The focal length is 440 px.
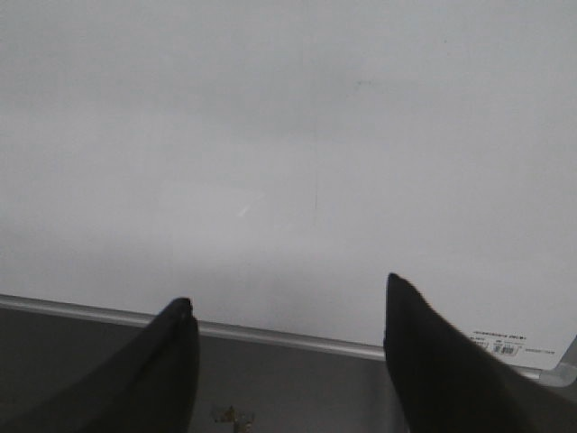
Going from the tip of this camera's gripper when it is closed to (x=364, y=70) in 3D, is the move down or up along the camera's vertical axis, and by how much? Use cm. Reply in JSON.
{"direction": "up", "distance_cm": 11.8}

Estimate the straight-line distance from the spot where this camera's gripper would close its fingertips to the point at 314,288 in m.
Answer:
0.271

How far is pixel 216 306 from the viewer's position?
40.6cm

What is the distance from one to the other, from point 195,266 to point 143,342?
0.984 feet

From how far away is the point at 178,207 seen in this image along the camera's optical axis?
0.351 meters

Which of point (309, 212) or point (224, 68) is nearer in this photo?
point (224, 68)

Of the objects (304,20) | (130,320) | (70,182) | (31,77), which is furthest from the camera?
(130,320)

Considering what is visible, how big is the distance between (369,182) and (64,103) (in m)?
0.223

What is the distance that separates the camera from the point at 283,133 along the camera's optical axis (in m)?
0.310

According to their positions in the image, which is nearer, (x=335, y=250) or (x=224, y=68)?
(x=224, y=68)

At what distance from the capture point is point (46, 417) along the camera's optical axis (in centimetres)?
6.5

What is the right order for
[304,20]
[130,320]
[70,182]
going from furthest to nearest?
[130,320]
[70,182]
[304,20]

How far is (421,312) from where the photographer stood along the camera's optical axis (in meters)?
0.098

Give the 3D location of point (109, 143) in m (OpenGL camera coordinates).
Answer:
(-0.129, 0.046, -0.327)

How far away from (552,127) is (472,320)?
0.179 meters

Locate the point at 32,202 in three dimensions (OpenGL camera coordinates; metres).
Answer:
(-0.204, 0.003, -0.362)

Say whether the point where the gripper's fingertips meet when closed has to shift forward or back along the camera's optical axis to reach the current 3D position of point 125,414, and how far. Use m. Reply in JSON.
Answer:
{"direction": "back", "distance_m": 0.048}

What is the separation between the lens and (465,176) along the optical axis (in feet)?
1.031

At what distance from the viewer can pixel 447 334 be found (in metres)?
0.089

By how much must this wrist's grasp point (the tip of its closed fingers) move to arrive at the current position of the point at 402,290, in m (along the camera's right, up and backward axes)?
(0.027, 0.010, 0.002)

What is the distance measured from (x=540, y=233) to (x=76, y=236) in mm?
369

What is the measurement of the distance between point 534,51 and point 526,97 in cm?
2.8

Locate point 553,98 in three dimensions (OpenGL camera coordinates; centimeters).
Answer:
(16.8, 6.8, -28.2)

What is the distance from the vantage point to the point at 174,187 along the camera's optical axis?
0.342 metres

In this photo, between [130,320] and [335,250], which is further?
[130,320]

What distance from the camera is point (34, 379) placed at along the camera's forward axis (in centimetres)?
104.2

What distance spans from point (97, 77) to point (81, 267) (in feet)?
0.582
